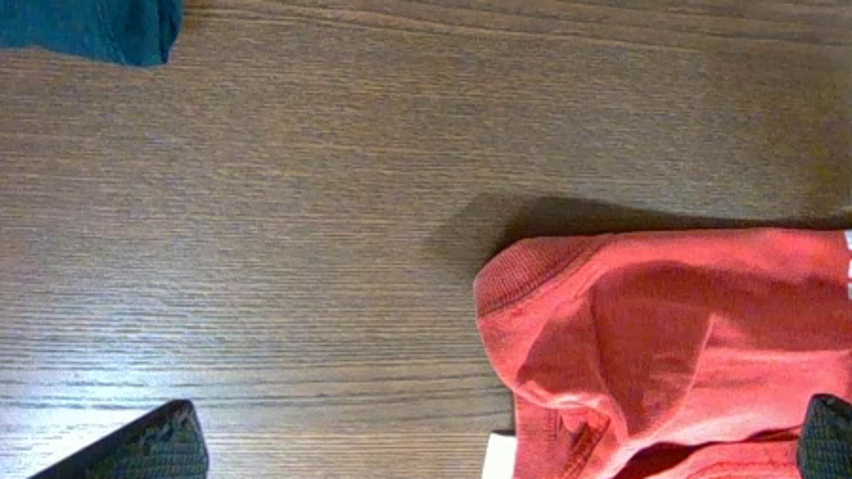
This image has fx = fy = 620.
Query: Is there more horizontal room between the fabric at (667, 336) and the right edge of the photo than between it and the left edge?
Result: No
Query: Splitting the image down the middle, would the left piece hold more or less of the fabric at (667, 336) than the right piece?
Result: Less
